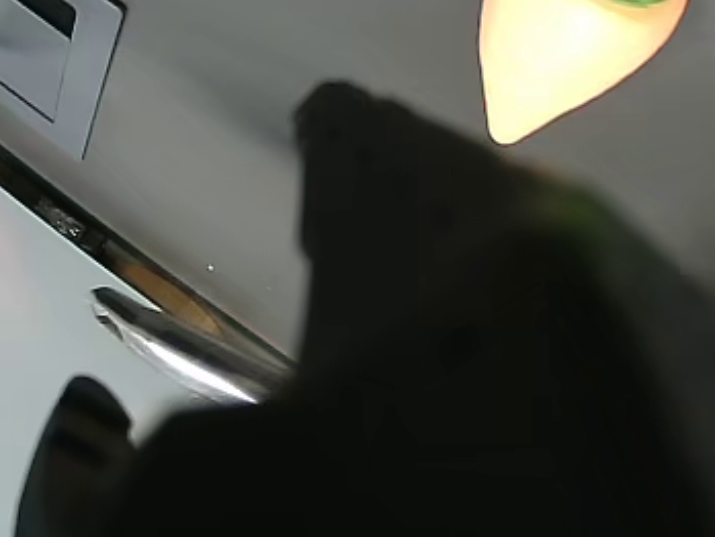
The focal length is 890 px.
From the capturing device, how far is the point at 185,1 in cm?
34.6

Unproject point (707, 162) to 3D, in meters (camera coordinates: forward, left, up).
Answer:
(0.280, -0.118, 0.035)

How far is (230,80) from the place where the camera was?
1.232ft

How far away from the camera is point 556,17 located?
21.1 centimetres

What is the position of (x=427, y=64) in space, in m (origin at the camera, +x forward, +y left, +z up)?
(0.311, -0.025, 0.073)

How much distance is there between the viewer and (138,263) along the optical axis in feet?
1.910

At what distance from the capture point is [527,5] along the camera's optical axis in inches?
8.51

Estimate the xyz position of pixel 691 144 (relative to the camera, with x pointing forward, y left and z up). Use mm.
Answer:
(278, -111, 41)

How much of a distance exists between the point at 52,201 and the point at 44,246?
1.42 inches

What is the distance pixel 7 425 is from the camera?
533mm

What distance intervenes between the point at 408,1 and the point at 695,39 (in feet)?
0.325

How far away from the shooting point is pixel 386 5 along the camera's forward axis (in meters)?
0.297

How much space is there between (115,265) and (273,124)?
0.245 meters

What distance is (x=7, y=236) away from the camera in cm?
57.1

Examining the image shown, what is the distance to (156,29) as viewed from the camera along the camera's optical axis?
14.57 inches
